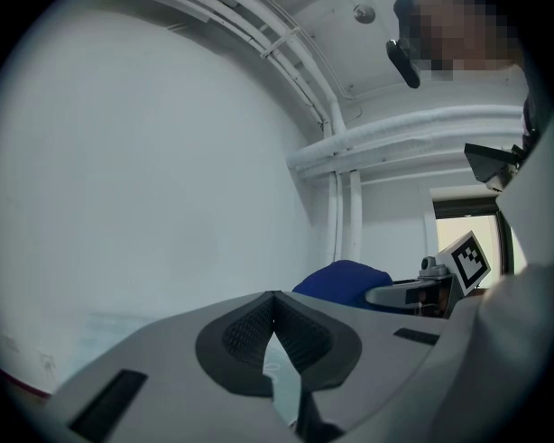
[INFO] which nearer point (291,200) vs point (235,263): Point (235,263)
[INFO] depth at point (328,257): 100.2 cm
[INFO] depth at point (274,273): 98.2 cm
[INFO] point (336,233) distance from lens: 103.1 cm
[INFO] extra camera distance point (309,233) compared to point (235,169): 58.6 cm
